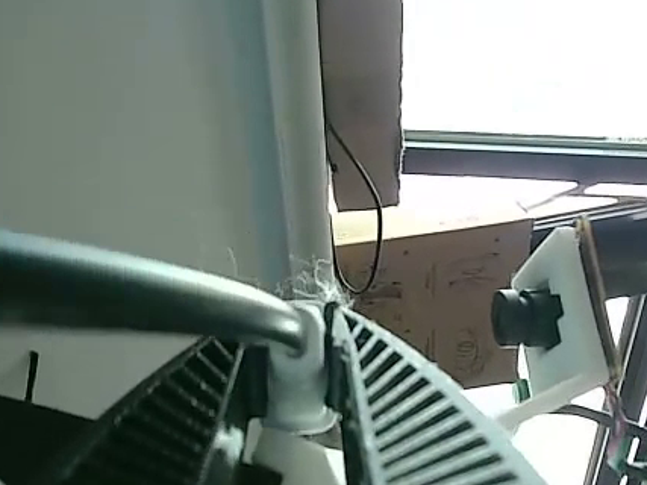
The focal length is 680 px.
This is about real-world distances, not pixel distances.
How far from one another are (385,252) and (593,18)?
1.924 feet

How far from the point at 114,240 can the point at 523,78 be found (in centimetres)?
71.6

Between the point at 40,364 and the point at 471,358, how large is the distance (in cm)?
39.3

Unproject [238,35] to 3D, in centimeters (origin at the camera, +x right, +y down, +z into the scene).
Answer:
(-4.9, -12.0, 39.5)

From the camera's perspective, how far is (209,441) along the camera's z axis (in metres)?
0.096

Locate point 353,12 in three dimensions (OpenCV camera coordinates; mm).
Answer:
(17, -132, 391)

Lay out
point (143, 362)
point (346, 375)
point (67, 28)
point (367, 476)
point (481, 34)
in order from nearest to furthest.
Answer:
point (367, 476), point (346, 375), point (67, 28), point (143, 362), point (481, 34)

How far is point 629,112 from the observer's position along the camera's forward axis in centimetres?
104.7

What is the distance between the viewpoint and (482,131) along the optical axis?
1.025 metres

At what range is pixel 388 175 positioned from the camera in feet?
1.682

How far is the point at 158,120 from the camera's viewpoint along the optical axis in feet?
1.386

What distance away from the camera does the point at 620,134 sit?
3.493 ft

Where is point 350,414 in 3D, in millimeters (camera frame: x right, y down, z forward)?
(4, 26, 103)

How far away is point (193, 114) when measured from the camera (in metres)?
0.423

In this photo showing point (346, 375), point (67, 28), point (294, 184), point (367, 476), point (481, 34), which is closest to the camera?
point (367, 476)

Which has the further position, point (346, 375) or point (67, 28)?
point (67, 28)

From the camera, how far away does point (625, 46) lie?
98.5 centimetres

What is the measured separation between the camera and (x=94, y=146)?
427 mm

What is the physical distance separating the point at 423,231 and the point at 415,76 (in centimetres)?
44.4

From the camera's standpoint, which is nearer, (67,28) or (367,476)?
(367,476)

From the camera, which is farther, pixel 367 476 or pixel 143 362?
pixel 143 362

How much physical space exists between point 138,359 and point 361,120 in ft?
0.858
